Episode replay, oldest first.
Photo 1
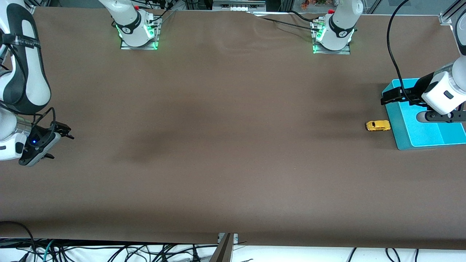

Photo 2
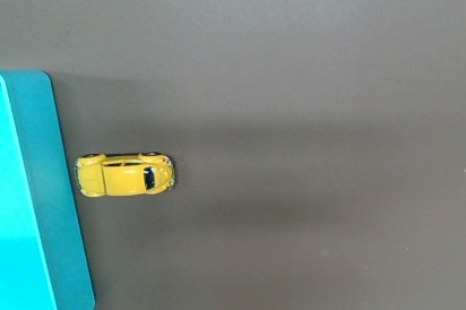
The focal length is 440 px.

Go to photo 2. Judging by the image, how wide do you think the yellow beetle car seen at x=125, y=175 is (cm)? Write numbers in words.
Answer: Five centimetres
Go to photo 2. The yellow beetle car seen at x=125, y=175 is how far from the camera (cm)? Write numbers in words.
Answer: Forty-eight centimetres
